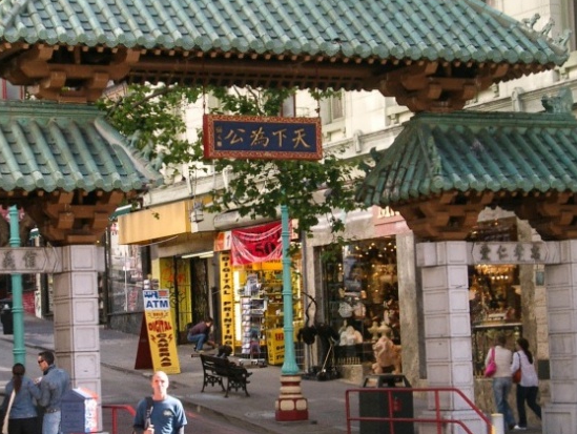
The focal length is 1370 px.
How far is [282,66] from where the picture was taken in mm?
20049

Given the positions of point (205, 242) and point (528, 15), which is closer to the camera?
point (528, 15)

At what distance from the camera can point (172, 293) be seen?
42.5m

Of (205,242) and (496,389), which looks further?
(205,242)

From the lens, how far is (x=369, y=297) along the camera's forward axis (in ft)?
106

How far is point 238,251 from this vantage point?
36.4 m

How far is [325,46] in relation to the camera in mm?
18859

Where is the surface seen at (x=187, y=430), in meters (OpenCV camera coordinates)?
(-1.87, 3.95, 25.23)

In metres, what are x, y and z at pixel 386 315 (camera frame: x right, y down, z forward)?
(2.24, 2.27, 31.35)

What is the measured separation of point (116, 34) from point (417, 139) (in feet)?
16.8

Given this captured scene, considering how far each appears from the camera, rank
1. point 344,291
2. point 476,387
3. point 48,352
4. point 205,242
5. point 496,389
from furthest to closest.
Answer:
1. point 205,242
2. point 344,291
3. point 476,387
4. point 496,389
5. point 48,352

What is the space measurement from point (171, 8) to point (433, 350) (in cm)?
640

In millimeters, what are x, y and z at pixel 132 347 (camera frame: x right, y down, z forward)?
(-4562, 3823, 39936)

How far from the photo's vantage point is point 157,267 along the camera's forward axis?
4304 cm

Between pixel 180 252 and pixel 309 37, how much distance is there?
75.8 feet

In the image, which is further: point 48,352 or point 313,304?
point 313,304

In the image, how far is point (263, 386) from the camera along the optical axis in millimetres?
31616

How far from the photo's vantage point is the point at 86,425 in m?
14.3

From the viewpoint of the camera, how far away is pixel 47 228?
61.9 ft

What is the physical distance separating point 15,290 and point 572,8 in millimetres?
11857

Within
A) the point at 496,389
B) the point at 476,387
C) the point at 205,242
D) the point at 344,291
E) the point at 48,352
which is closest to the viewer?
the point at 48,352

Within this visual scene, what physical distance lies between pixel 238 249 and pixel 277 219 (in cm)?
279

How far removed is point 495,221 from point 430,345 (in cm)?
736
